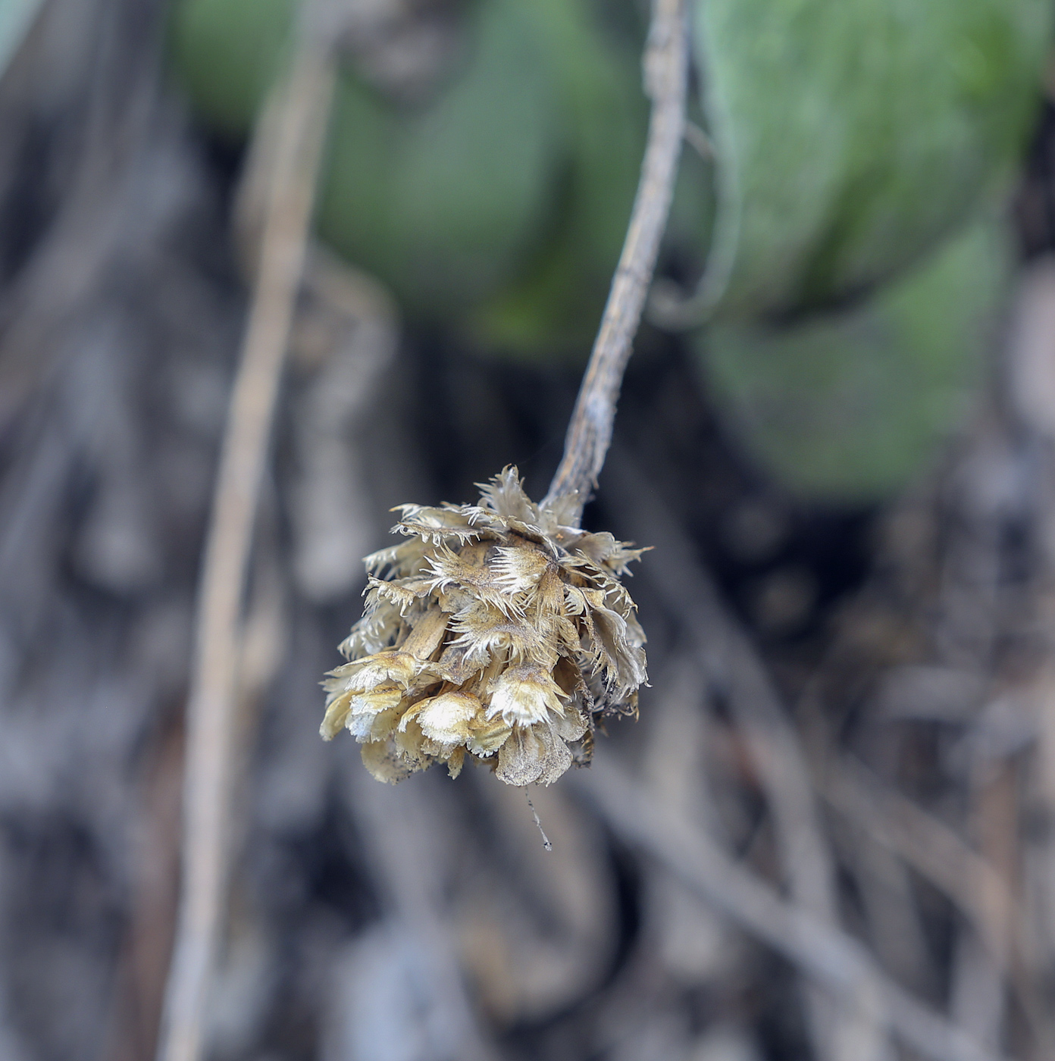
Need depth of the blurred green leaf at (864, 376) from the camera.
I'd estimate 9 cm.
